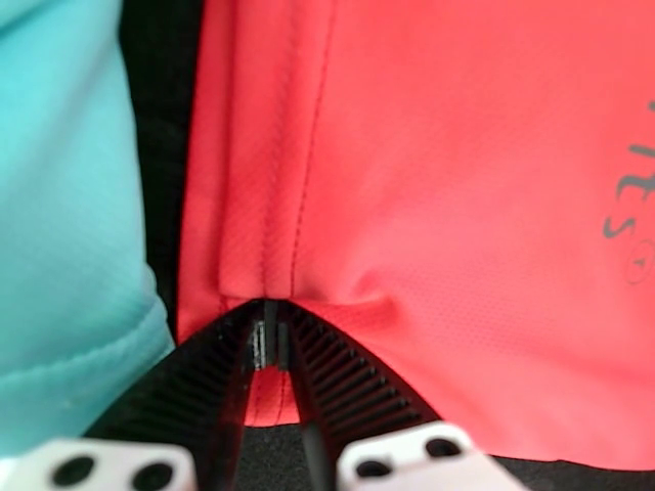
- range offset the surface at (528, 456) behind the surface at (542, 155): 40 mm
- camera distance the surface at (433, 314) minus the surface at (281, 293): 21 mm
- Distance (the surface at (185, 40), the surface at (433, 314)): 107 mm
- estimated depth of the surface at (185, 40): 119 mm
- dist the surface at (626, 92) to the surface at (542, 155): 34 mm
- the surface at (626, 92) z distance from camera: 148 mm
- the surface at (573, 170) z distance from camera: 152 mm
